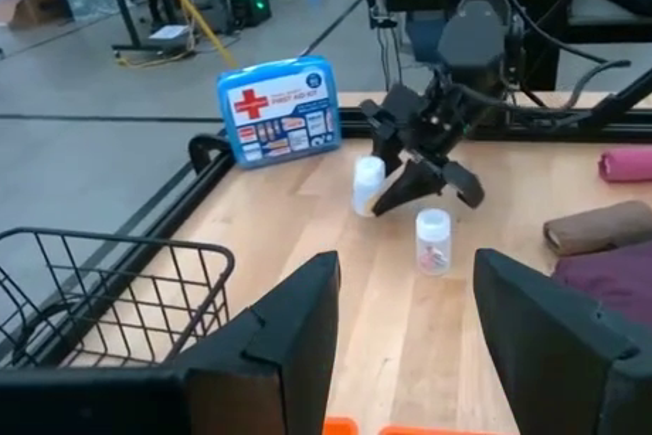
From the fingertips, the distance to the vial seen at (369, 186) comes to 0.401 meters.
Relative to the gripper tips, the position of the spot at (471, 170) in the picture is higher.
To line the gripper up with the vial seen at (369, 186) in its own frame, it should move 0.007 meters left and 0.121 meters down.
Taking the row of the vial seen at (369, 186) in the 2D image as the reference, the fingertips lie below it.
